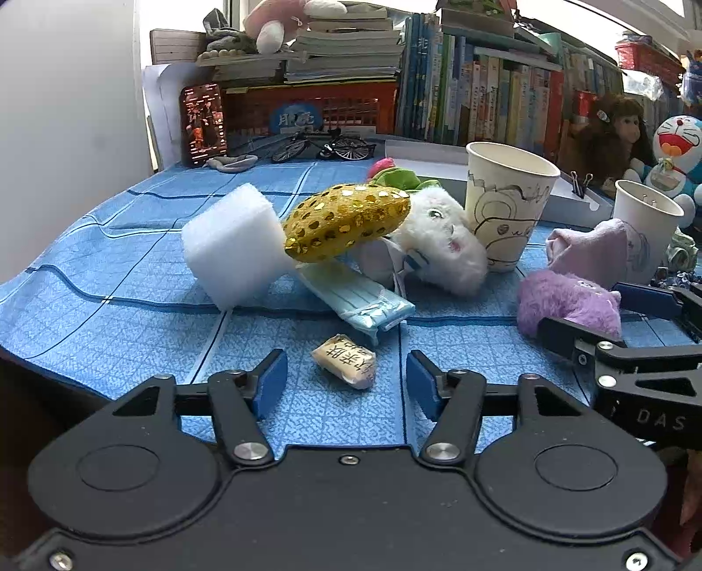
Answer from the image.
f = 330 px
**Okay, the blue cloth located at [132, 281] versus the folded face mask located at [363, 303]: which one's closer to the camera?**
The folded face mask is closer to the camera.

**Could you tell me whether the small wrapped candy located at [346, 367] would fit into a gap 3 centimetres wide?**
Yep.

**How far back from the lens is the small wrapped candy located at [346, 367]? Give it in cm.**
15.1 centimetres, roughly.

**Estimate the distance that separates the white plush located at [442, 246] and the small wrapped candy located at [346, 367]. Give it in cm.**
~10.2 centimetres

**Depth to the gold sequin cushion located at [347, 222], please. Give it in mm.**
175 millimetres from the camera.

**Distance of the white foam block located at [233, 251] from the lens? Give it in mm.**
Somewhere near 180 millimetres.

